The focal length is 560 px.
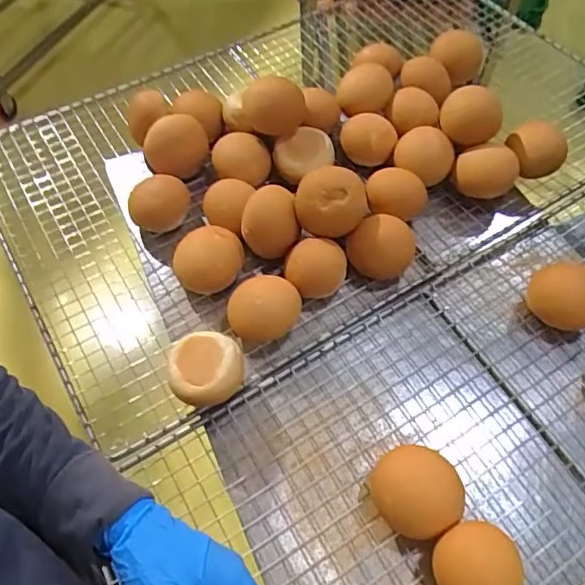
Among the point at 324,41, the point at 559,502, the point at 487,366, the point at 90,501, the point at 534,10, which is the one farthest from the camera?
the point at 534,10

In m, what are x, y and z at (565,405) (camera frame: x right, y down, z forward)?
(0.291, 0.120, 0.591)

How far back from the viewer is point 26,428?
0.40 metres

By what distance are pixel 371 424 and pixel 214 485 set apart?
17.2cm

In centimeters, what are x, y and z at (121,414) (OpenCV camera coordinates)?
(-17.9, 12.8, 58.2)

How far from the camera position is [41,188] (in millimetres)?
749

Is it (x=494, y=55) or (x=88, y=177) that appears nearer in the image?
(x=88, y=177)

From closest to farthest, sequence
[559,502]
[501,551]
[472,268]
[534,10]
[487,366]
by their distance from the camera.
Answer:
[501,551]
[559,502]
[487,366]
[472,268]
[534,10]

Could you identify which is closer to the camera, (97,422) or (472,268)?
(97,422)

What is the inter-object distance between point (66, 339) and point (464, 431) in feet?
1.46

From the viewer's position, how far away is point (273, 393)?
598 millimetres

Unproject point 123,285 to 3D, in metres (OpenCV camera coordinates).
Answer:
(-0.203, -0.008, 0.665)

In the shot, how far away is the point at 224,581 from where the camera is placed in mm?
384

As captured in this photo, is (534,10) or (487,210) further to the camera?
(534,10)

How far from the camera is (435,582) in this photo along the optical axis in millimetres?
503

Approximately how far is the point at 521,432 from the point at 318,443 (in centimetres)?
21.0

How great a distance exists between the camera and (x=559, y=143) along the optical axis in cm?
74.9

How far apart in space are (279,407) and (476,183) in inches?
15.59

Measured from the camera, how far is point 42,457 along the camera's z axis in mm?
396

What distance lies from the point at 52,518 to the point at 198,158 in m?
0.48

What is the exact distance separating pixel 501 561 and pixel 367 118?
0.53m

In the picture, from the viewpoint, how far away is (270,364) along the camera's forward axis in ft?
2.01

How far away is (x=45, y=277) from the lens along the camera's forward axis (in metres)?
0.67
